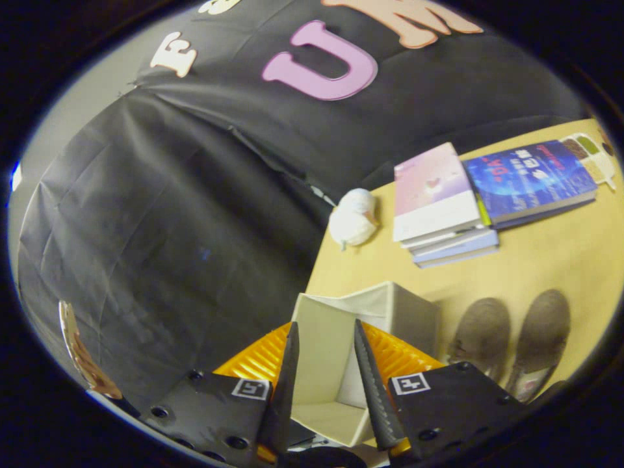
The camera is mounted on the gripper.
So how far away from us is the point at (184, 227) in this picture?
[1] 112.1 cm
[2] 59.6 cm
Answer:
2
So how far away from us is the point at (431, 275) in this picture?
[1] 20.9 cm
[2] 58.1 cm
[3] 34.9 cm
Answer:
3
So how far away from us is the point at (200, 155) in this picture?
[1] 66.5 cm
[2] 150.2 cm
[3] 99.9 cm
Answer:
1
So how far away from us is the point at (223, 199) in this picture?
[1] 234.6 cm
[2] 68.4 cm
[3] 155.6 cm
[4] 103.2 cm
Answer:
2
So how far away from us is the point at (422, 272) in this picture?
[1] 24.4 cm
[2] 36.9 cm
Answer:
2
